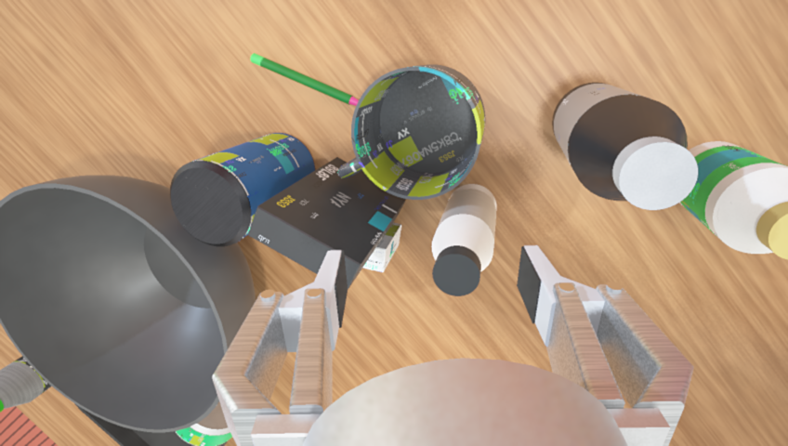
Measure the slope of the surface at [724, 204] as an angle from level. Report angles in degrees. 58
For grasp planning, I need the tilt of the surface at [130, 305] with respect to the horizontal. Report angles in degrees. 49
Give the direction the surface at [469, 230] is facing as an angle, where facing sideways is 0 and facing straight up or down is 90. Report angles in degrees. 18
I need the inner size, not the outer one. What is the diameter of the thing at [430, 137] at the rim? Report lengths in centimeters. 8.8
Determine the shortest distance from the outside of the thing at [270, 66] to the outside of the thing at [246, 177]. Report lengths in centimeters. 4.8
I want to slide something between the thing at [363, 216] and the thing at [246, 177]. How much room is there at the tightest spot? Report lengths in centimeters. 1.2
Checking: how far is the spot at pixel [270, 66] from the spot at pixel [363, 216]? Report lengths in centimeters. 16.5
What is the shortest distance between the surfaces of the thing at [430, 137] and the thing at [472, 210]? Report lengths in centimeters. 1.7
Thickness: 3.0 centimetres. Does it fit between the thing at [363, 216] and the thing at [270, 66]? yep
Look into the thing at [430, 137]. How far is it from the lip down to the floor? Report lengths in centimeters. 6.8
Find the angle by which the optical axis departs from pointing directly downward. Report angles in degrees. 26
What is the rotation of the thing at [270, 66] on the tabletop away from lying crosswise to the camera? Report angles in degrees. 21
